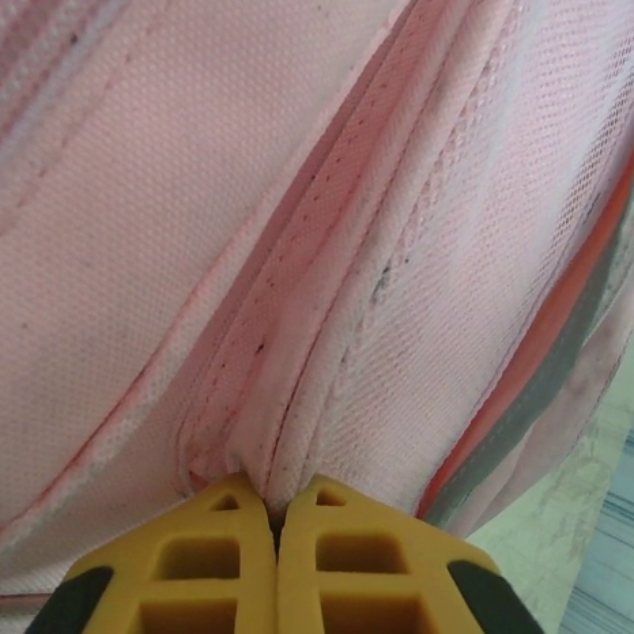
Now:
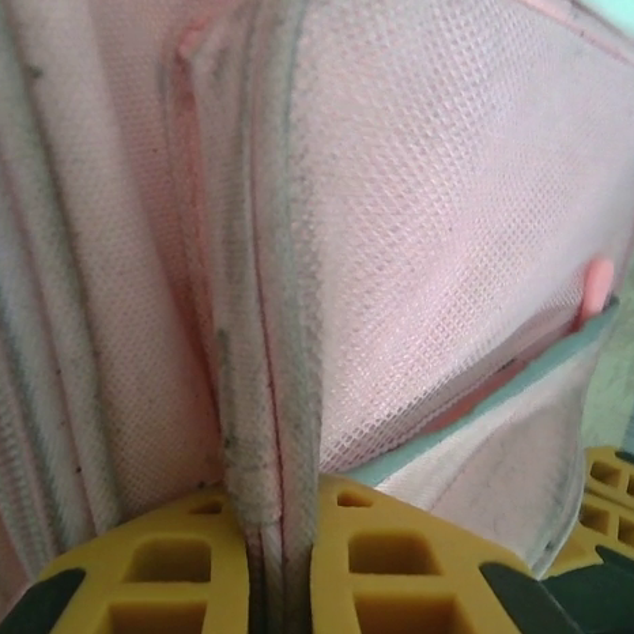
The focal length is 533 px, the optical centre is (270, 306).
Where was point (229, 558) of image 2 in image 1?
on the gripper
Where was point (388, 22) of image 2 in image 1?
out of view
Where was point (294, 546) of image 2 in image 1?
on the gripper
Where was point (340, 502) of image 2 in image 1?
on the gripper
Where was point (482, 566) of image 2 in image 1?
on the gripper
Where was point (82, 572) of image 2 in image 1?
on the gripper
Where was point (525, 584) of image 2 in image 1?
on the gripper
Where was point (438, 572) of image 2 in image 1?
on the gripper
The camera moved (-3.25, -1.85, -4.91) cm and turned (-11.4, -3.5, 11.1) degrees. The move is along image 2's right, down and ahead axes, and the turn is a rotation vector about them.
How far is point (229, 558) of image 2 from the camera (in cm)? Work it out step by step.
Same point in image 1: it moves with the camera, so can't triangulate
Depth ≈ 6.7 cm
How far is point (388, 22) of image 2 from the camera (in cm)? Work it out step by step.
Same point in image 1: out of view, so can't triangulate
Depth ≈ 7.0 cm
